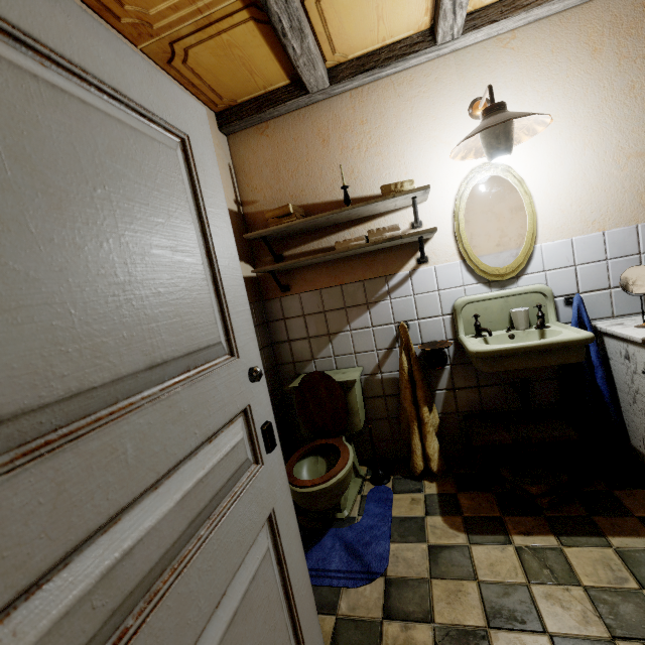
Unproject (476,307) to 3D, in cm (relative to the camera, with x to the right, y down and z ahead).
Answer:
(108, -10, 226)

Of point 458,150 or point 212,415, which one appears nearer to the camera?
point 212,415

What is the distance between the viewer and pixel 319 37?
1.93 m

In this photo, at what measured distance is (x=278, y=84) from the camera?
7.44ft

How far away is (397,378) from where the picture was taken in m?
2.50

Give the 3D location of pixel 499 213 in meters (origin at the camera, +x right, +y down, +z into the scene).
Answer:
(1.17, -0.72, 2.14)

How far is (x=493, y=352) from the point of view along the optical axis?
180 centimetres

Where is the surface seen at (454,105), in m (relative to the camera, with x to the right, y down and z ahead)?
(0.87, -1.44, 2.14)

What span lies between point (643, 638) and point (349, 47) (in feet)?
10.4

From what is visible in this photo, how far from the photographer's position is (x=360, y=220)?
7.88 ft

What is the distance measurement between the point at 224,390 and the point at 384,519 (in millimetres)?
1599

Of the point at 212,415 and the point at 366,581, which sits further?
the point at 366,581

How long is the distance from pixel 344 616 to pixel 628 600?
1156 millimetres

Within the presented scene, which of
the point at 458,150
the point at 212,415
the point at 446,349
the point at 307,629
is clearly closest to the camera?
the point at 212,415

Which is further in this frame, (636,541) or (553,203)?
(553,203)

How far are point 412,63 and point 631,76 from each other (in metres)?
1.27

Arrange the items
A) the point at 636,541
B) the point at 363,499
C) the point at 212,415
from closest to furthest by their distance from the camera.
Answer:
the point at 212,415 < the point at 636,541 < the point at 363,499

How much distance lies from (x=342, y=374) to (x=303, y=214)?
123cm

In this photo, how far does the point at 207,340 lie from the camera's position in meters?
0.89

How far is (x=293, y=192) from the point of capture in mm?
2498

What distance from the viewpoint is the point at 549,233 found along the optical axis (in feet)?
6.93

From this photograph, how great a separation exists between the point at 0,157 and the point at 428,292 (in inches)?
88.7

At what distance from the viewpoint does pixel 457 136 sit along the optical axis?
217cm
